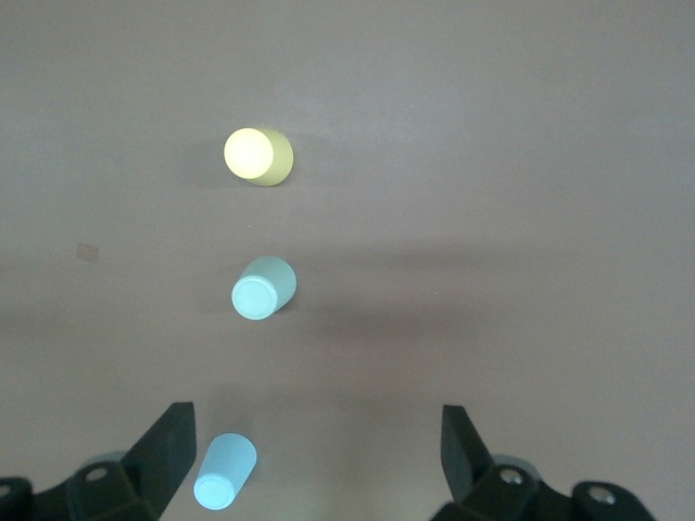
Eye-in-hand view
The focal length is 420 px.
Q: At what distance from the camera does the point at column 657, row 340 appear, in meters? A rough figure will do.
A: 0.58 meters
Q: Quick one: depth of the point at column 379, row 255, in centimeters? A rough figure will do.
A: 58 centimeters
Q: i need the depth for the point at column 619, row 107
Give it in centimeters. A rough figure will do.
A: 53 centimeters
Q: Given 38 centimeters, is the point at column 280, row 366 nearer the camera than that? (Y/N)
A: N
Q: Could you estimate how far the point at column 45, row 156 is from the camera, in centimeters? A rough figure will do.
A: 57 centimeters
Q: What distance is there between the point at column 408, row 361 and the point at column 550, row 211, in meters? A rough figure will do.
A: 0.28 meters
